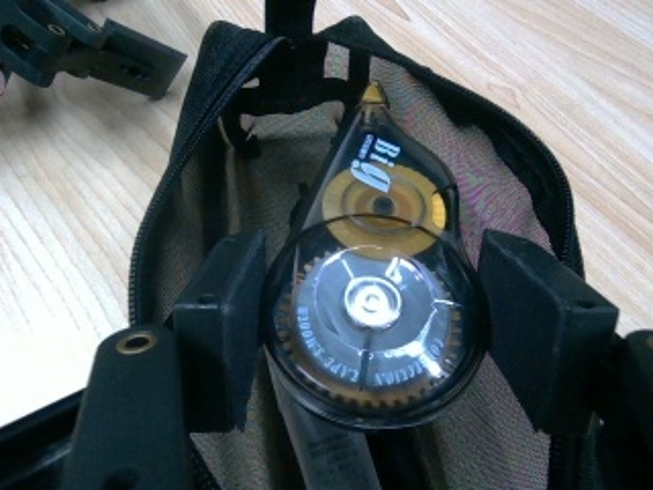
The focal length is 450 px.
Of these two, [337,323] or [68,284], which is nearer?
[337,323]

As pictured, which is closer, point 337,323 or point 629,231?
point 337,323

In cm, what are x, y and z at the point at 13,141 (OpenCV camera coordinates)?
(-13.8, -4.5, 19.4)

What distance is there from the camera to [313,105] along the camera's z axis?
18.7cm

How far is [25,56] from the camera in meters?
0.149

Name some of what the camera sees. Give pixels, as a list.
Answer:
- clear teardrop-shaped correction tape dispenser (376,254)
- open black pouch (164,205)

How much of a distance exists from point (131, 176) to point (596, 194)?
209 millimetres

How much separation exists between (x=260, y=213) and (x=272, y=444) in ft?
0.290

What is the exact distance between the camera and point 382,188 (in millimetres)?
100

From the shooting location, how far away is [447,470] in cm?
13.6

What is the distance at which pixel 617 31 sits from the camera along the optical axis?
0.876 feet

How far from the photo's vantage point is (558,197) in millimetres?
96

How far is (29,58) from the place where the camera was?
0.491 feet

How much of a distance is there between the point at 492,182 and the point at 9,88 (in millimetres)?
227

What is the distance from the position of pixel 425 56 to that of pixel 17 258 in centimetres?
21.7

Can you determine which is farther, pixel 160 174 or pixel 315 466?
pixel 160 174

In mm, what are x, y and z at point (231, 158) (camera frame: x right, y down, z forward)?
(-41, -37, 192)

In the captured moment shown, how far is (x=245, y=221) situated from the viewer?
0.180 metres
